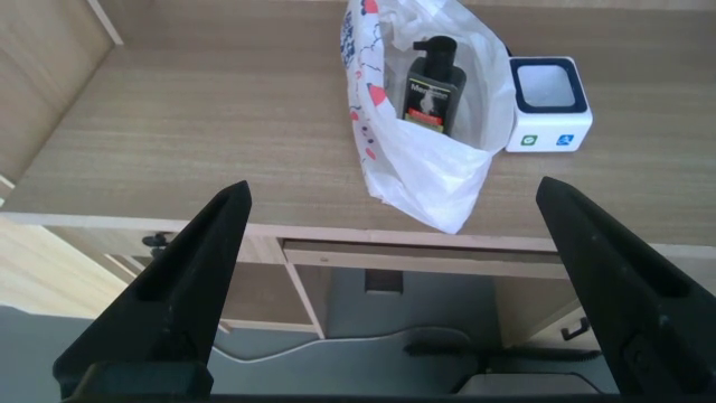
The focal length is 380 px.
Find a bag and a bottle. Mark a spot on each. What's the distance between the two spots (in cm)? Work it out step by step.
Bag: at (426, 167), depth ≈ 33.3 cm
Bottle: at (436, 78), depth ≈ 38.8 cm
Gap across the image ≈ 10.1 cm
Depth gap = 38.8 - 33.3 = 5.5 cm
Distance = √(gap across the image² + depth gap²) = √(10.1² + 5.5²) = 11.5 cm
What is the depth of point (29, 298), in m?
0.867
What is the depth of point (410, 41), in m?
0.529
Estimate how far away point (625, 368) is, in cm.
8.4
